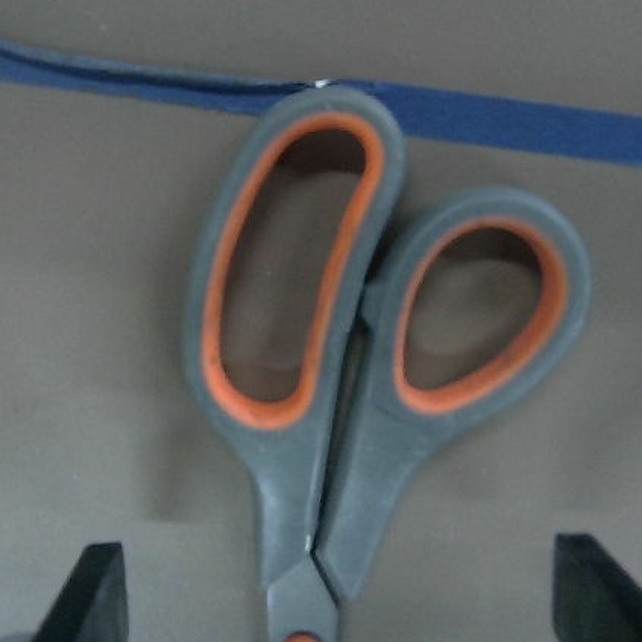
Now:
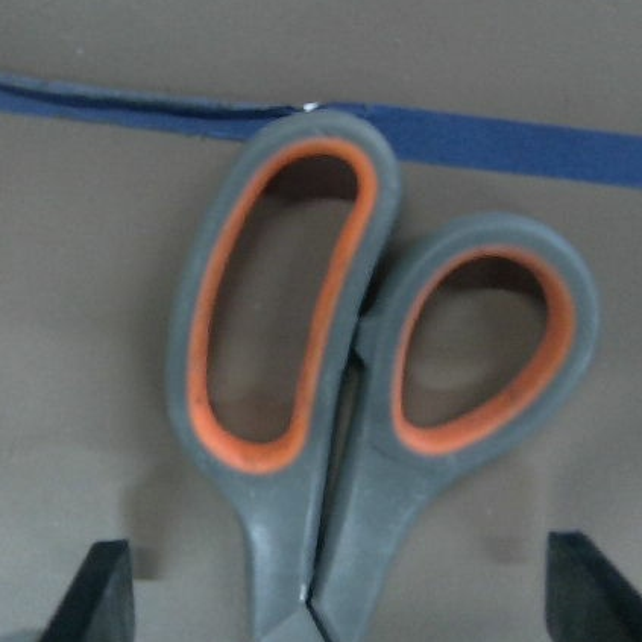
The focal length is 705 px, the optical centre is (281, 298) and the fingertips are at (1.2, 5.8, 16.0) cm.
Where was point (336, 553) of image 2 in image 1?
[340, 506]
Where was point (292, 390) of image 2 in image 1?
[300, 352]
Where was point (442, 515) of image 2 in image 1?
[440, 472]
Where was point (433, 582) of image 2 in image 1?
[430, 535]
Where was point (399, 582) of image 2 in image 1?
[399, 532]
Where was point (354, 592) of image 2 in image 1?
[356, 543]
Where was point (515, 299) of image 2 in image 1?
[511, 268]
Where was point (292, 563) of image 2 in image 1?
[298, 515]
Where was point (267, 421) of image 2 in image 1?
[276, 381]
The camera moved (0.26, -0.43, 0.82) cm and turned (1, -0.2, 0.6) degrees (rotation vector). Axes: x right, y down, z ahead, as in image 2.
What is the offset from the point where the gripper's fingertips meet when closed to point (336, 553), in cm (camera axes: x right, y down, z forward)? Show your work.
In image 1: (340, 506)
Lens distortion: small
Without the rotation = (340, 506) rotated by (-1, 0.2, -0.6) degrees = (345, 519)
Parallax in y = 519 - 553 = -34 px
Pixels from centre = 519 - 298 = 221 px
Depth = (focal length · move down - pixels from centre · move ahead) / parallax = (705 · (-0.43) - 221 · 0.82) / (-34) = (-303.15 - 181.22) / (-34) = -484.37 / (-34) = 14.2 cm
Right of the camera = (x - centre x) · depth / focal length = (336 - 281) · 14.2 / 705 = 1.1 cm
Down from the camera = (y - centre y) · depth / focal length = (553 - 298) · 14.2 / 705 = 5.1 cm
From the fingertips = (right, down, depth) - fingertips = (1.1, 5.1, 14.2) - (1.2, 5.8, 16.0) = (-0.1, -0.7, -1.8) cm
Between the fingers? yes
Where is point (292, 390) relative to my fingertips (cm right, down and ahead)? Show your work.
In image 1: (300, 352)
Lens distortion: small
Without the rotation = (300, 352) rotated by (-1, 0.2, -0.6) degrees = (303, 364)
Parallax in y = 364 - 390 = -26 px
Pixels from centre = 364 - 298 = 66 px
Depth = (focal length · move down - pixels from centre · move ahead) / parallax = (705 · (-0.43) - 66 · 0.82) / (-26) = (-303.15 - 54.12) / (-26) = -357.27 / (-26) = 13.7 cm
Right of the camera = (x - centre x) · depth / focal length = (292 - 281) · 13.7 / 705 = 0.2 cm
Down from the camera = (y - centre y) · depth / focal length = (390 - 298) · 13.7 / 705 = 1.8 cm
From the fingertips = (right, down, depth) - fingertips = (0.2, 1.8, 13.7) - (1.2, 5.8, 16.0) = (-1.0, -4.0, -2.3) cm
Between the fingers? no
